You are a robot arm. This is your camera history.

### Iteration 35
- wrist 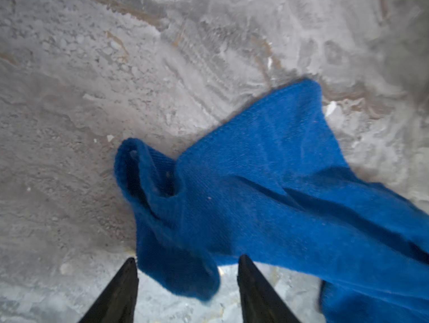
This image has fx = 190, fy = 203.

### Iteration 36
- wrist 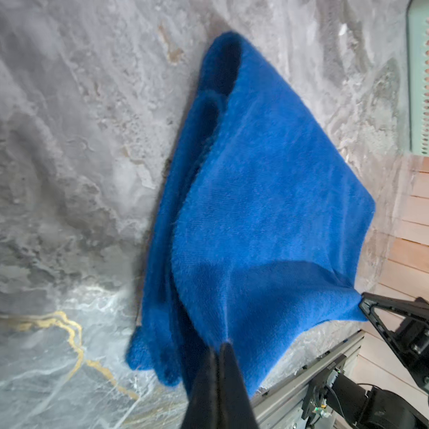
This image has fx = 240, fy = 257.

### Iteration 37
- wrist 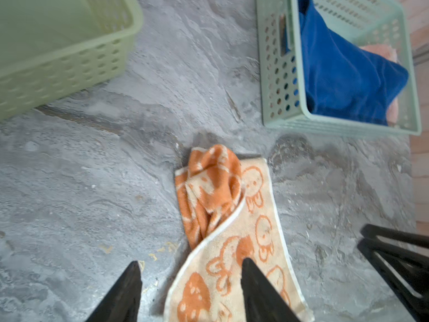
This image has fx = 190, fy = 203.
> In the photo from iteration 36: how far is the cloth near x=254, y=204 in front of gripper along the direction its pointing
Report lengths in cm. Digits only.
7.9
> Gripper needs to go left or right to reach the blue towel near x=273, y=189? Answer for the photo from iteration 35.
right
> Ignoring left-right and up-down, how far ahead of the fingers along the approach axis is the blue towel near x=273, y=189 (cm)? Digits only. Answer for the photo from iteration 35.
4.3
